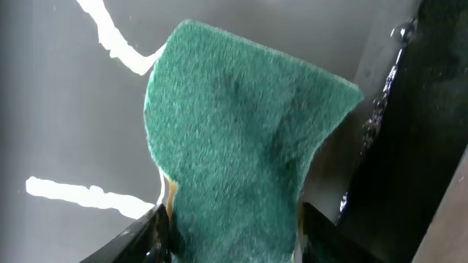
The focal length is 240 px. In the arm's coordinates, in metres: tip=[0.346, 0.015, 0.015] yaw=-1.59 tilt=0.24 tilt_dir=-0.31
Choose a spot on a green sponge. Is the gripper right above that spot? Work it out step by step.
Green sponge: at (246, 107)
Spot straight below the gripper: (232, 215)
Offset right in the picture ≈ 0.004 m
Offset up in the picture ≈ 0.044 m
Picture right, in the arm's axes = (cos(yaw), sin(yaw)) = (cos(-1.59), sin(-1.59)) = (-0.019, -1.000)
Picture up, in the arm's axes = (-sin(yaw), cos(yaw)) = (1.000, -0.019)
Move = offset right × picture right + offset up × picture up = 0.004 × (-0.019, -1.000) + 0.044 × (1.000, -0.019) = (0.044, -0.005) m
Target = tip + move = (0.346, 0.015) + (0.044, -0.005) = (0.390, 0.010) m
Length of the move = √(0.044² + (-0.005)²) = 0.044 m
Lined up (within 0.02 m)? 0.044 ≥ 0.02, so no
